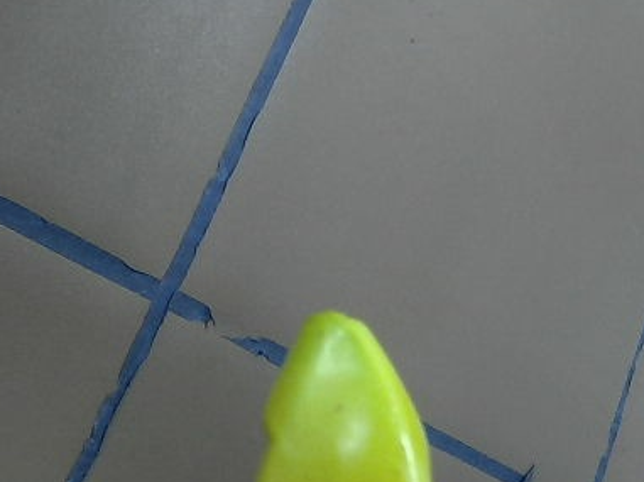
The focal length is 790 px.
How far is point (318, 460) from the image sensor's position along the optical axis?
13.2 centimetres

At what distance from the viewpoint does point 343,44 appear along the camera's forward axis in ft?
1.32

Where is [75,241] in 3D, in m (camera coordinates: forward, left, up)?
(0.318, 0.101, 0.000)

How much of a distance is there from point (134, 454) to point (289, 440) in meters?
0.23

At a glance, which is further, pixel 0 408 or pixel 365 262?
pixel 365 262

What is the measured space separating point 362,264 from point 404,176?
5.6 centimetres

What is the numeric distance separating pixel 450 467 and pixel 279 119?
24.3 cm

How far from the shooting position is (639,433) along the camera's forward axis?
2.060ft

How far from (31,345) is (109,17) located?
5.43 inches

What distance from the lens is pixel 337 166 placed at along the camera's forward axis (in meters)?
0.41

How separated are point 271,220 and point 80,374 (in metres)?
0.12

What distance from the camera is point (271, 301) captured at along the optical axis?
0.39m

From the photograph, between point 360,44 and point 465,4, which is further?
point 465,4

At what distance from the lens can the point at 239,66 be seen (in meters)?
0.36

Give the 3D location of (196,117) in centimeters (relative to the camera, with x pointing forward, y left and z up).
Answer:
(34.9, 5.6, 5.6)

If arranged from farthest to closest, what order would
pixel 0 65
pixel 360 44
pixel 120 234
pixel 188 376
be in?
pixel 360 44
pixel 188 376
pixel 120 234
pixel 0 65

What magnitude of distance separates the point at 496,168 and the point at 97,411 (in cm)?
28.1

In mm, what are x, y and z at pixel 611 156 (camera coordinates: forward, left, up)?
(570, -204, 60)

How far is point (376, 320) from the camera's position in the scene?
1.425 feet

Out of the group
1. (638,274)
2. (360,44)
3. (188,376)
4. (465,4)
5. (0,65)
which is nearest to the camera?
(0,65)

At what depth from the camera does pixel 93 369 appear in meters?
0.33

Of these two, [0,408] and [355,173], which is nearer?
[0,408]

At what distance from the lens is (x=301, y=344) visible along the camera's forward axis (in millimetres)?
146
